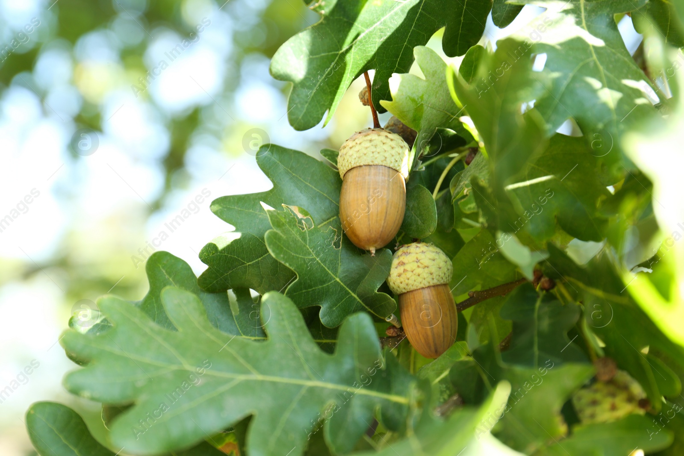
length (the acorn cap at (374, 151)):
0.017 m
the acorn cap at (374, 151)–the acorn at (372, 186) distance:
0.010 m
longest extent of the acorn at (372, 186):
0.031 m
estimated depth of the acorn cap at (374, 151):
0.162 m
